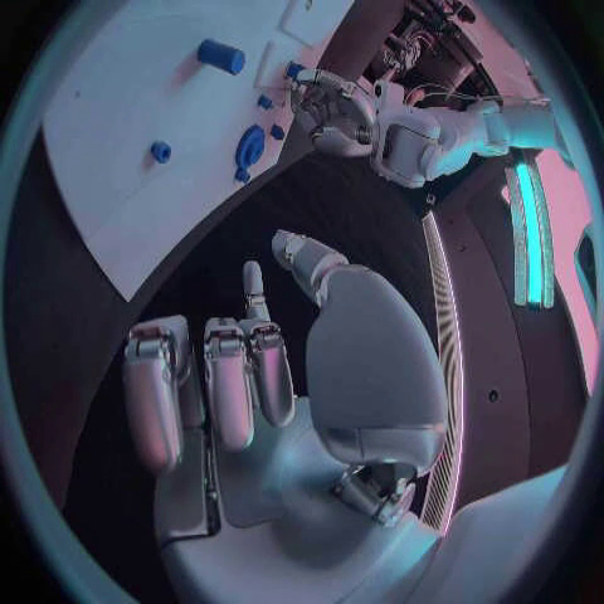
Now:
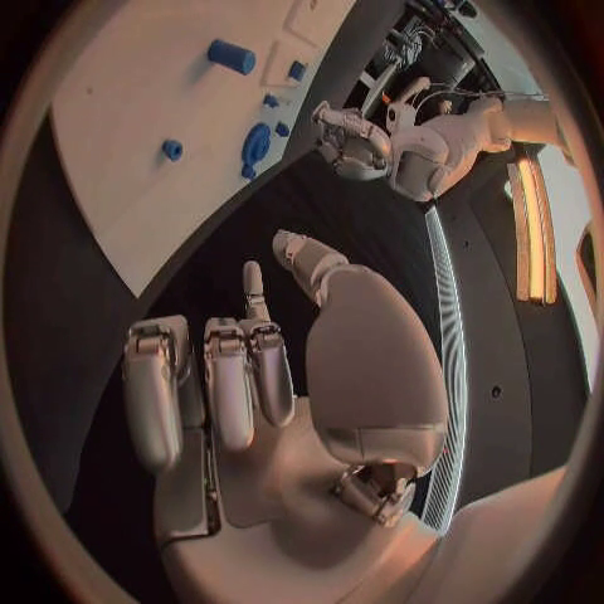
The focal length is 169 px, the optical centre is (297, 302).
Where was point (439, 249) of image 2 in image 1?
[436, 251]
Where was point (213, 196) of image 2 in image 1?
[205, 200]
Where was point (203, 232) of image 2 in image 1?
[196, 235]
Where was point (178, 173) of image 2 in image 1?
[167, 176]
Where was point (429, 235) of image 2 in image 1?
[427, 240]
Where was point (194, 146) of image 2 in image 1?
[183, 148]
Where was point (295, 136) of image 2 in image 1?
[290, 139]
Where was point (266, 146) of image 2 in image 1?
[260, 149]
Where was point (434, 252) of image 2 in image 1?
[431, 253]
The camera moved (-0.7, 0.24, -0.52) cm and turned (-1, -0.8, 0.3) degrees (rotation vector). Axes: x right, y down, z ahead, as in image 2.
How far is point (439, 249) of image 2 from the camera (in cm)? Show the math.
Same point in image 1: (436, 251)
Lens distortion: too large to triangulate
Depth ≈ 160.7 cm
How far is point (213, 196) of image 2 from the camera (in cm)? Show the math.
Same point in image 1: (205, 200)
Lens distortion: too large to triangulate
Depth ≈ 21.7 cm
